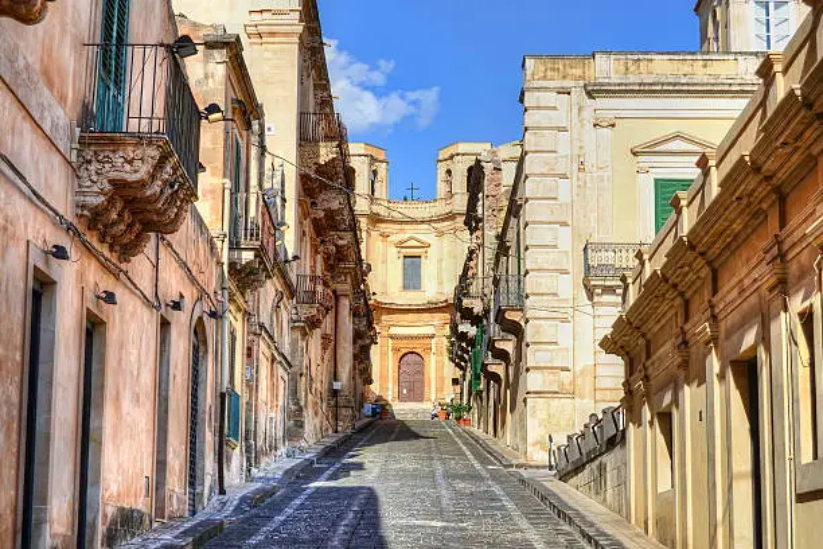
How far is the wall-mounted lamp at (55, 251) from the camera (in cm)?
1074.2
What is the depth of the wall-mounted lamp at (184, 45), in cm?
1366.4
